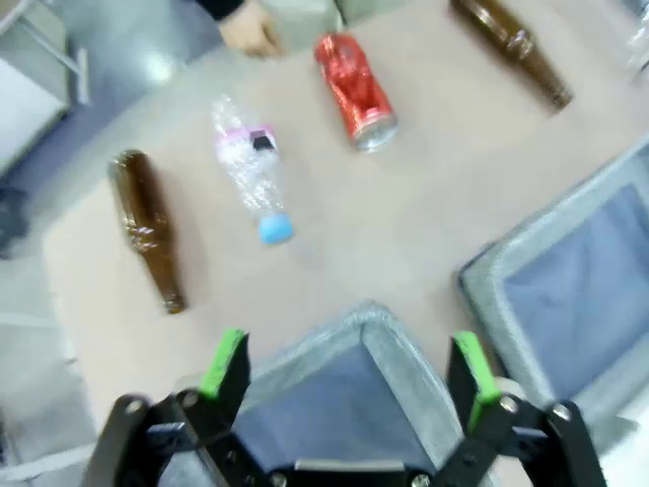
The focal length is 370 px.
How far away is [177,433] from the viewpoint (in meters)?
0.091

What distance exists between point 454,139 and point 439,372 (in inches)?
9.57

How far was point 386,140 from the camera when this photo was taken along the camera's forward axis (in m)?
0.379

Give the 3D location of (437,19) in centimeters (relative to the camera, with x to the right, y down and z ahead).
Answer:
(14.5, -29.5, 39.5)

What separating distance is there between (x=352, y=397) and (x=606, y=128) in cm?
43.4

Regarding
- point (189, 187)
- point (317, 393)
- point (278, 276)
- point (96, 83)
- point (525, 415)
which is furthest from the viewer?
point (96, 83)

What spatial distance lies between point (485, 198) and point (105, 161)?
1743mm

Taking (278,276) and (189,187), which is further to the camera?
(189,187)

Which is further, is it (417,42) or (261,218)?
(417,42)

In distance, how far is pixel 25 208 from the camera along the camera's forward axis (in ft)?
5.232

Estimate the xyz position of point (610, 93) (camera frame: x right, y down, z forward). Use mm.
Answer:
(374, -202, 344)

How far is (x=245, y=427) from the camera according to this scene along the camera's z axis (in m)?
0.350

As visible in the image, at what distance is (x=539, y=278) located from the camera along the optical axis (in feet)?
1.061

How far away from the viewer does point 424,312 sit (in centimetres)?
34.8

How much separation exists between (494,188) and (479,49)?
0.185 metres

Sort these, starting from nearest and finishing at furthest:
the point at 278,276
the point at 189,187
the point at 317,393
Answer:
the point at 317,393 < the point at 278,276 < the point at 189,187

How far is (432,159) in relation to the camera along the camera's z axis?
1.211 feet

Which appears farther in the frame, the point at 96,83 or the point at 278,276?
the point at 96,83

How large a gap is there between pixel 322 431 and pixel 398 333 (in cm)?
16.5

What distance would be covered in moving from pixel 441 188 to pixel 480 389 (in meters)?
0.293

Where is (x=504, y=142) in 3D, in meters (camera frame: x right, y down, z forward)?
(0.197, -0.116, 0.359)

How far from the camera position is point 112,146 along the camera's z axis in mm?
1547

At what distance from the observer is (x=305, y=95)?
1.326 ft
